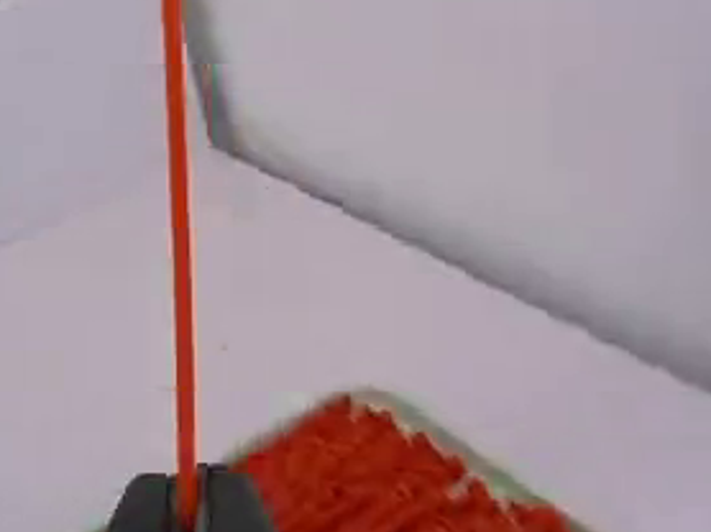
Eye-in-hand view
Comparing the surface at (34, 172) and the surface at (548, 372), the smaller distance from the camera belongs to the surface at (548, 372).
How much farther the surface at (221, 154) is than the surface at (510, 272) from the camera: 9.9 inches.
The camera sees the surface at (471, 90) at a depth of 27.1 inches.
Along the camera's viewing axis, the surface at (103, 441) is 25.1 inches out.
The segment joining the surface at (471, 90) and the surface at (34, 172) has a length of 16.6 inches.
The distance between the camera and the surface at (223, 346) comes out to 27.9 inches.
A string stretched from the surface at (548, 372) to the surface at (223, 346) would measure 8.5 inches.
